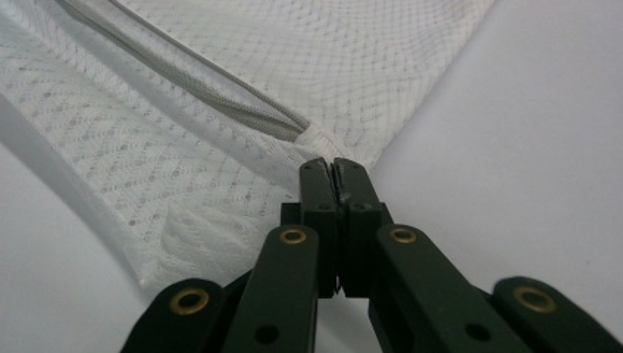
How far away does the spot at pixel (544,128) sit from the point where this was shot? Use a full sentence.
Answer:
From where the picture was taken, the spot at pixel (544,128) is about 178 mm away.
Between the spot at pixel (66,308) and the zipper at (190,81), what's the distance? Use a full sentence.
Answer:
Measured in 3D, the distance from the spot at pixel (66,308) to the zipper at (190,81) is 110 mm.
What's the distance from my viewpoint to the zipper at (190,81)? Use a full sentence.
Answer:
From where the picture was taken, the zipper at (190,81) is about 163 mm away.
